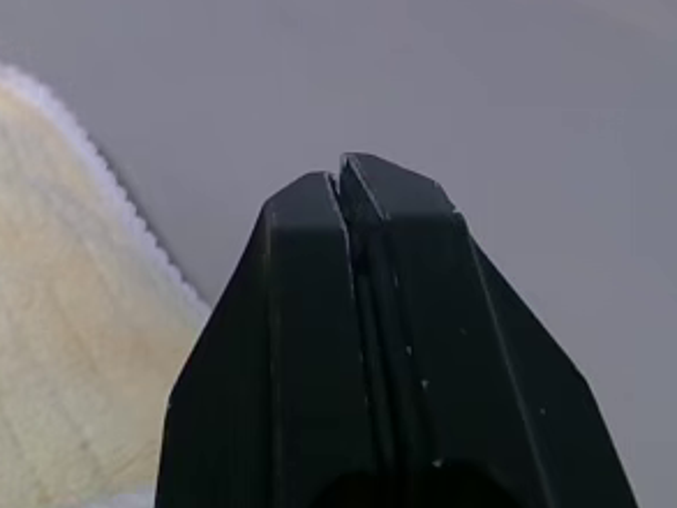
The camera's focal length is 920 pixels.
In the real scene, the spot at [317, 303] and the spot at [19, 199] are separated by 22 centimeters, point to point.
Relative to the camera, the spot at [186, 236] sits at a depth of 28 centimeters.
The distance from the camera to the spot at [130, 449] comes out to 21 centimeters.
In camera coordinates, the spot at [375, 400] has a depth of 7 centimeters.
Taking depth into account, the spot at [130, 449] and the spot at [359, 319] are 16 centimeters apart.
Along the camera's viewing axis, the spot at [116, 347] is 24 centimeters out.
The z-distance from the camera to the spot at [317, 303] is 7 centimeters.
